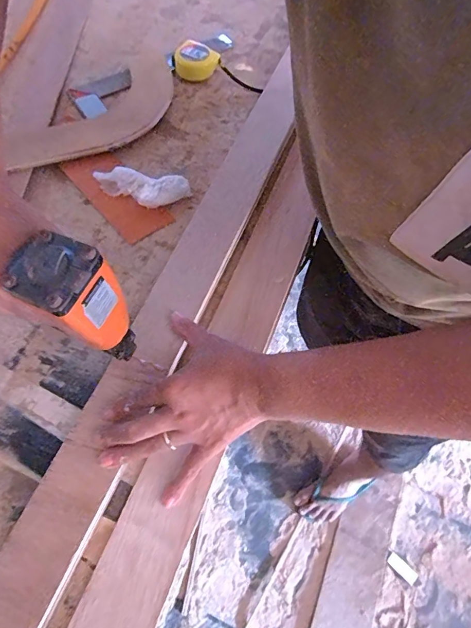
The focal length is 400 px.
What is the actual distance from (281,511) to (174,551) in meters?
0.845

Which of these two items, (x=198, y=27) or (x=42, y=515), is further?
(x=198, y=27)

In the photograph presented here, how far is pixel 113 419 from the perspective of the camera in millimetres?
404

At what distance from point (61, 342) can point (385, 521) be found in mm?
1026

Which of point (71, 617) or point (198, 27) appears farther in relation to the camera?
point (198, 27)

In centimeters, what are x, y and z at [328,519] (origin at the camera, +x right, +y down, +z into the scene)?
(25.0, 55.2, 108.7)

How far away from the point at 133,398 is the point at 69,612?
0.195 m

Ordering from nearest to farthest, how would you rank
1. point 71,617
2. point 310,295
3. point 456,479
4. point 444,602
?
1. point 71,617
2. point 310,295
3. point 444,602
4. point 456,479

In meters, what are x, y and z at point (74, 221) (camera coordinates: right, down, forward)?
(-0.218, -0.125, 0.537)

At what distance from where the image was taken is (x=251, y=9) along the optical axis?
0.771m

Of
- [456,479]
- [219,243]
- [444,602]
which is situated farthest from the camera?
[456,479]

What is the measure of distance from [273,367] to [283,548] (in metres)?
0.942

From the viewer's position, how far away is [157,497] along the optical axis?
38.9cm

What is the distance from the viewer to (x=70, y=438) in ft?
1.294

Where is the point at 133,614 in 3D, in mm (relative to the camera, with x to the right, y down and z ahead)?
(-89, 262, 349)

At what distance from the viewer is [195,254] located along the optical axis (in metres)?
0.492

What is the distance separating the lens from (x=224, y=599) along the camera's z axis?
40.83 inches

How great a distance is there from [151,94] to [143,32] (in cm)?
19.7

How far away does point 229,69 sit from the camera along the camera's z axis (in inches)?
26.82

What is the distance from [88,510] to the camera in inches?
14.47

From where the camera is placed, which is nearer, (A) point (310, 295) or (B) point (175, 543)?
(B) point (175, 543)

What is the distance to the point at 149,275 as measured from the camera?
51.1cm

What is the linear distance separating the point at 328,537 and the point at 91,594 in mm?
900
